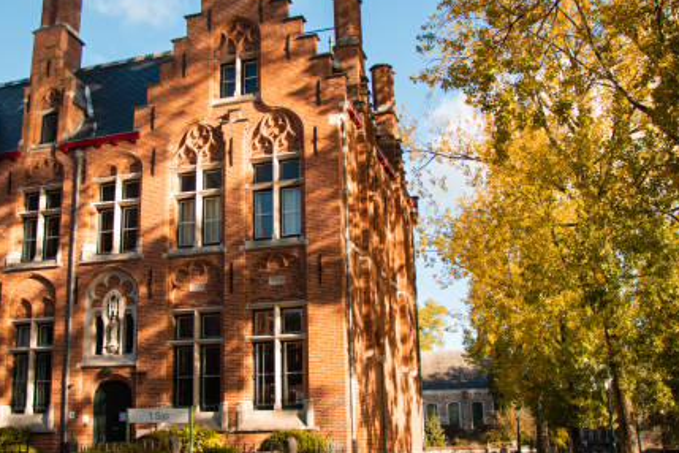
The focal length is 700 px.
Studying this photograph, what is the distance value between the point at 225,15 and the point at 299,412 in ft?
37.5

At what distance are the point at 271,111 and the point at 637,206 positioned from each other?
31.4ft

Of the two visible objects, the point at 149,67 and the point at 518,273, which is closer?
the point at 149,67

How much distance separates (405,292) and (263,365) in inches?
395

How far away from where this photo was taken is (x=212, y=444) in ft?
50.1

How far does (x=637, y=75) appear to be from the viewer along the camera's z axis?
2007 centimetres

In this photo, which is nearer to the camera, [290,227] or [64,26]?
[290,227]

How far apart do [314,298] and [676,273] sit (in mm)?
12861

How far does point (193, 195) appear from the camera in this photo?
1951 centimetres

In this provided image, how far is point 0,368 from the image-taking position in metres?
20.1

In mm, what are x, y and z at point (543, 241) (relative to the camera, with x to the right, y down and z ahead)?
(7322, 538, 25646)

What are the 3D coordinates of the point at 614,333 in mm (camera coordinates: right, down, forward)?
(9372, 3644, 24488)

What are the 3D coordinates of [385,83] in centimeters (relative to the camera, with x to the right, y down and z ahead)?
(170, -535, 2622)

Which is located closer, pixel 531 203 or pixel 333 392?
pixel 333 392

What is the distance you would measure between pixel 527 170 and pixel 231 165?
10292mm

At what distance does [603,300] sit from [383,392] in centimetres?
703

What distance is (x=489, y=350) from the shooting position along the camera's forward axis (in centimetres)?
3459

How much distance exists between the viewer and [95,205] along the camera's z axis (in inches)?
803

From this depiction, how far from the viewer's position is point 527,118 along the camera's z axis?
14.9 metres

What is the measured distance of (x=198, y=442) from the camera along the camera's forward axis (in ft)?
48.9

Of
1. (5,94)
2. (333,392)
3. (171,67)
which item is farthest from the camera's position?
(5,94)

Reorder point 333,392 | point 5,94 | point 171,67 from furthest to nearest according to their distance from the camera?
point 5,94 → point 171,67 → point 333,392

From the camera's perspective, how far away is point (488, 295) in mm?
31537
